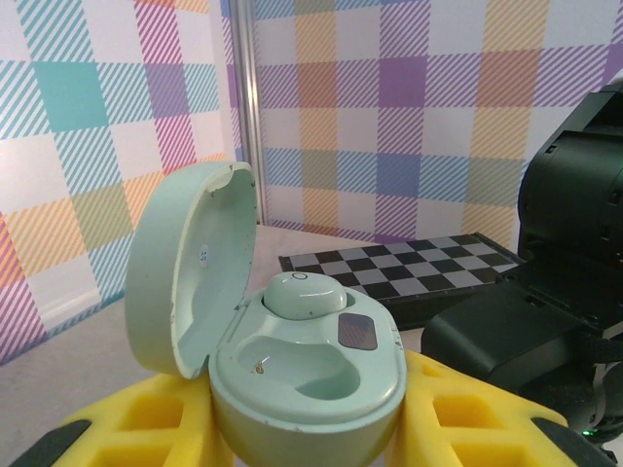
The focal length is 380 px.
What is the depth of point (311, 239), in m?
0.783
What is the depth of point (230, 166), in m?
0.081
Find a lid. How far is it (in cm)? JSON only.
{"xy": [191, 253], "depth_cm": 8.3}
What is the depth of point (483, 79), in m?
0.647
